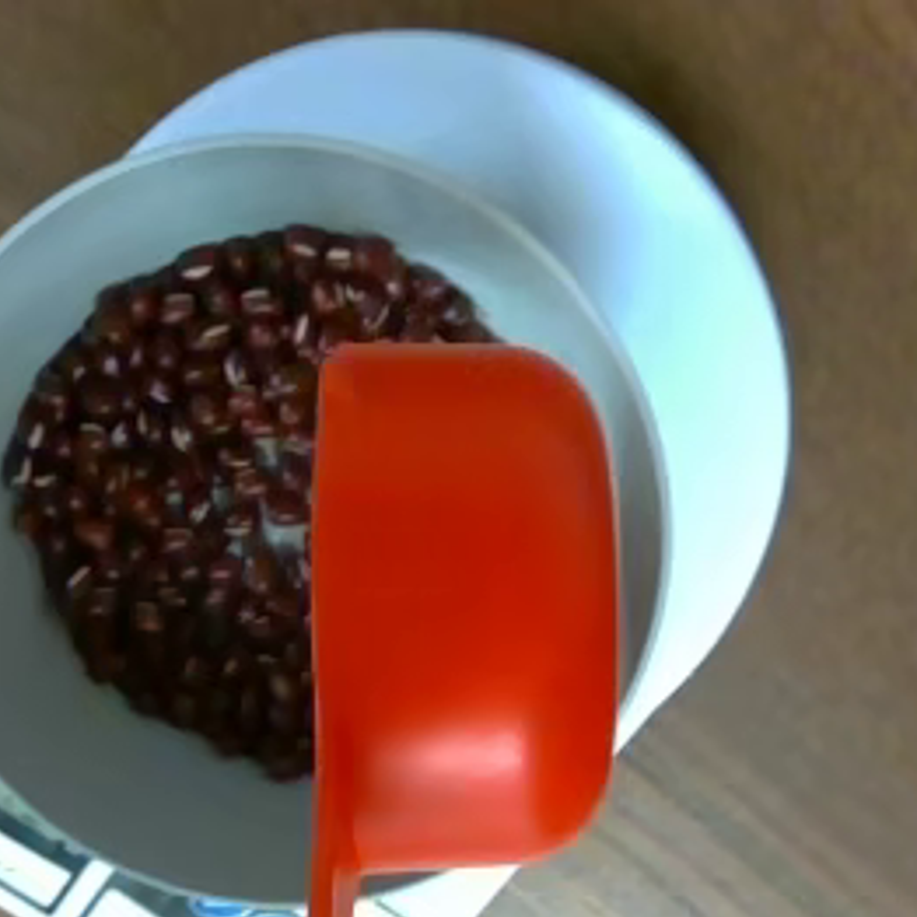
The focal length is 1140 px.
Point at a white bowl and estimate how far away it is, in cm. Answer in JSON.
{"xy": [180, 810], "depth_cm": 19.9}
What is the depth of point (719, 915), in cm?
28.0
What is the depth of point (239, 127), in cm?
19.9
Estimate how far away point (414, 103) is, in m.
0.195
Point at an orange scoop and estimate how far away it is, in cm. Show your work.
Position in the image: (467, 523)
Opposite edges: (316, 676), (614, 683)
Size in pixels = √((614 - 316)² + (683 - 676)²) = 298 px
True size ≈ 2.5 cm
Depth = focal length × true size / size in pixels = 1140 × 2.5 / 298 = 9.6 cm
